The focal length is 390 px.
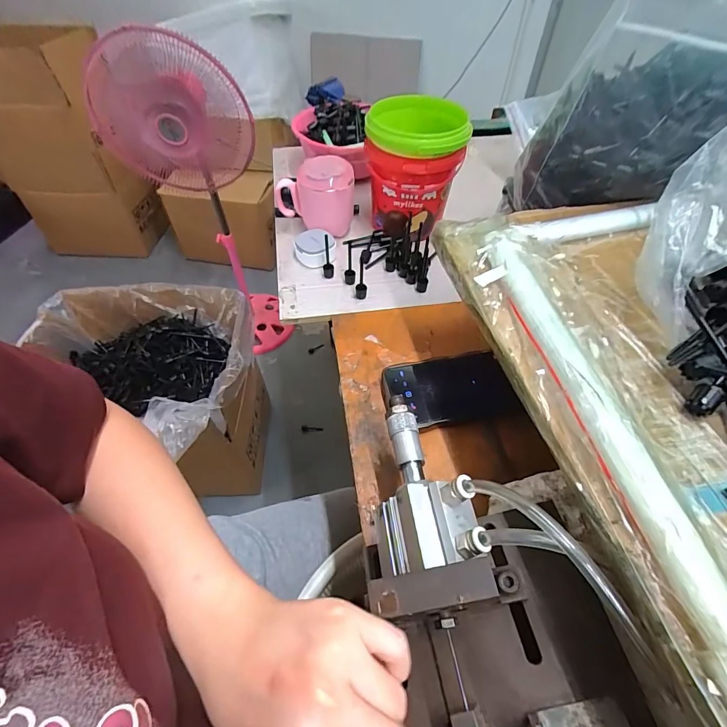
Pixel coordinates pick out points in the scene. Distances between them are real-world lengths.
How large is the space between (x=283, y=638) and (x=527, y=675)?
5.97 inches

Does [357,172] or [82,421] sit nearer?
[82,421]

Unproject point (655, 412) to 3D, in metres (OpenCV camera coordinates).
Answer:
(0.182, 0.031, 0.241)

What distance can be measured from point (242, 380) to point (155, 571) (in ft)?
1.748

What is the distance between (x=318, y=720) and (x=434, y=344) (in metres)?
0.354

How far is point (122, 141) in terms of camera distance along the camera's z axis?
0.960 metres

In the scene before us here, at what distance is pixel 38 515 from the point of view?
16.7cm

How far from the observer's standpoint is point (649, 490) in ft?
0.631

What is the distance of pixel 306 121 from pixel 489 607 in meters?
0.764

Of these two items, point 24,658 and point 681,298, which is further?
point 681,298

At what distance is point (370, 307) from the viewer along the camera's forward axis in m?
0.503

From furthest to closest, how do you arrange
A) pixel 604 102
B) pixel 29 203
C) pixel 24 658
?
1. pixel 29 203
2. pixel 604 102
3. pixel 24 658

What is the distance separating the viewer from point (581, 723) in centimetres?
21.1

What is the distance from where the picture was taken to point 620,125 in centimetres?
35.7

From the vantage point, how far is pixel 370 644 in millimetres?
195

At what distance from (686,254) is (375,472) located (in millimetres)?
282

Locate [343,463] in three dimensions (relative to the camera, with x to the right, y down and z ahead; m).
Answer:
(-0.058, 0.285, 1.100)

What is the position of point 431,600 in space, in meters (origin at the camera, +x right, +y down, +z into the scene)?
(0.037, 0.128, 0.209)

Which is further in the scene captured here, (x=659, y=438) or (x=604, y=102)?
(x=604, y=102)

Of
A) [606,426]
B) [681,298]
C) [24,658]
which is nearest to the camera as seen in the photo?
[24,658]

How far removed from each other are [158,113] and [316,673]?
1032mm

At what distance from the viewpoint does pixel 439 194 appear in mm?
527

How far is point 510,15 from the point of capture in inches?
49.87
